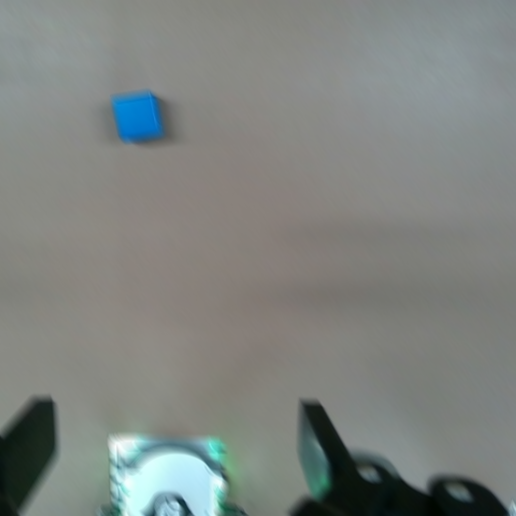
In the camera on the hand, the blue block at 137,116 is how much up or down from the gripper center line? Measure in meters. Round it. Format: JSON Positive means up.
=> {"up_m": 0.19}
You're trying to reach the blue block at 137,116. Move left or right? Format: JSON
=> {"answer": "left"}
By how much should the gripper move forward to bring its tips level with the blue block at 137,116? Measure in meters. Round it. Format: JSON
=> {"answer_m": 0.36}
